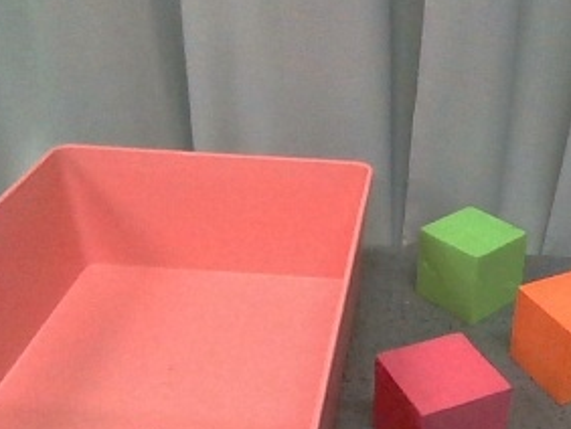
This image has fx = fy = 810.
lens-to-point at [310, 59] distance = 66.9 centimetres
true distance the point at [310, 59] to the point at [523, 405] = 32.2 centimetres
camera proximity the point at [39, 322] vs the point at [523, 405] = the point at [523, 405]
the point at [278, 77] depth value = 68.3 centimetres
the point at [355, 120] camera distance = 68.4 centimetres
